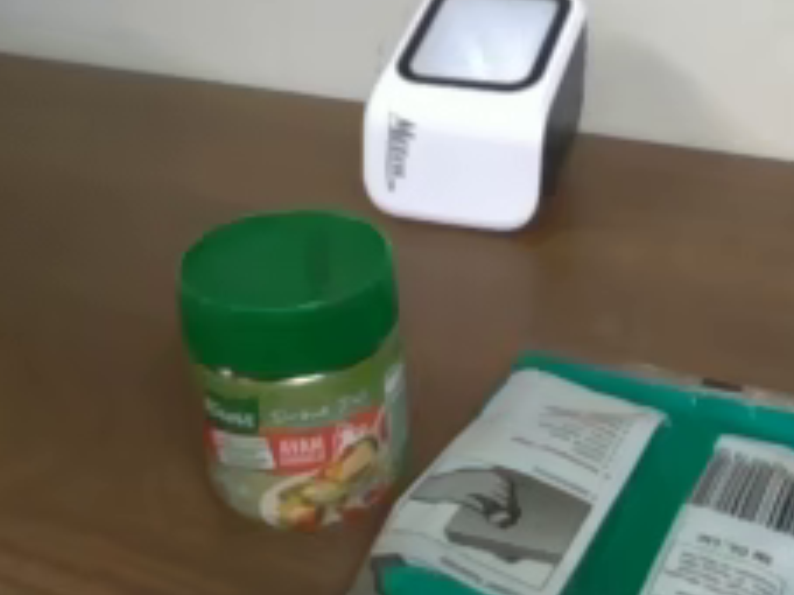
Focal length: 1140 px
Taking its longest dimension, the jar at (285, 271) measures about 9.8 centimeters.
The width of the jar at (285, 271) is 6.1 centimeters.
